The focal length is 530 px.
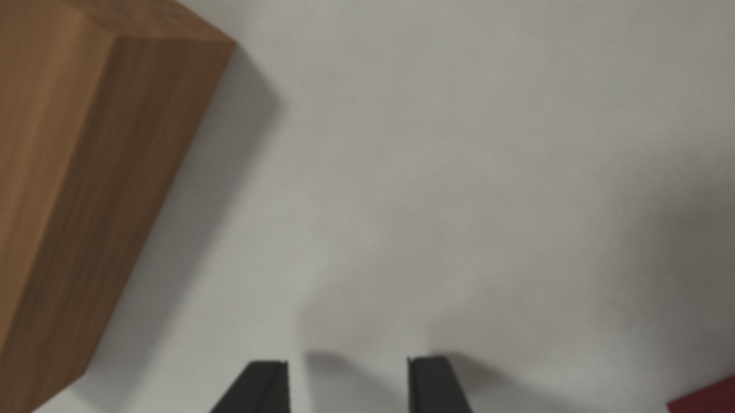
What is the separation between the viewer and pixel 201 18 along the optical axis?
116 mm

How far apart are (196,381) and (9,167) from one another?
3.03 inches

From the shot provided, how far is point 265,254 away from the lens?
0.424 ft

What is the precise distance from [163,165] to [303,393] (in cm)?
6.7

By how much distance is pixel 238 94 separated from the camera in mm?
120

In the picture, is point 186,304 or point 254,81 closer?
point 254,81

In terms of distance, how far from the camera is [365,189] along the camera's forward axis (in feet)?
0.39

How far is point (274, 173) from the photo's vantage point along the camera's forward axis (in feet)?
0.40

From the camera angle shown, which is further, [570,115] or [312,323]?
[312,323]

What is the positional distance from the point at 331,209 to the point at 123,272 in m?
0.06

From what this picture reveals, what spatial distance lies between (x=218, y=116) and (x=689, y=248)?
0.10 m

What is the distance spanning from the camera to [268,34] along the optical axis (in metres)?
0.11

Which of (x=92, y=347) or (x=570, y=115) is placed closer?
(x=570, y=115)

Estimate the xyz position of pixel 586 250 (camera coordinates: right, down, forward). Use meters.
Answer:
(0.045, 0.009, 0.108)

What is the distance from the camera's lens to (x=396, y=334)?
126 mm

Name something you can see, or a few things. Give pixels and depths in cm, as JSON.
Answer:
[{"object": "block", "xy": [70, 169], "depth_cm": 9.2}]

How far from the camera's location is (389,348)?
0.13 m

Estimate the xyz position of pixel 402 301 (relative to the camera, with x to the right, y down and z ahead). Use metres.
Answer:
(0.008, 0.022, 0.123)
